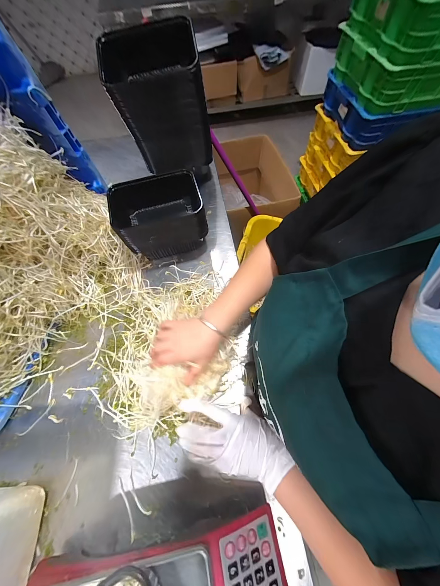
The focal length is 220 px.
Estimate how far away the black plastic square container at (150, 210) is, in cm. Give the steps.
Opposite edges: (111, 227), (204, 207)
True size ≈ 21.6 cm
Size in pixels = √((204 - 111)² + (227 - 207)²) = 95 px
Distance from the camera = focal length · true size / size in pixels = 220 · 21.6 / 95 = 50.0 cm
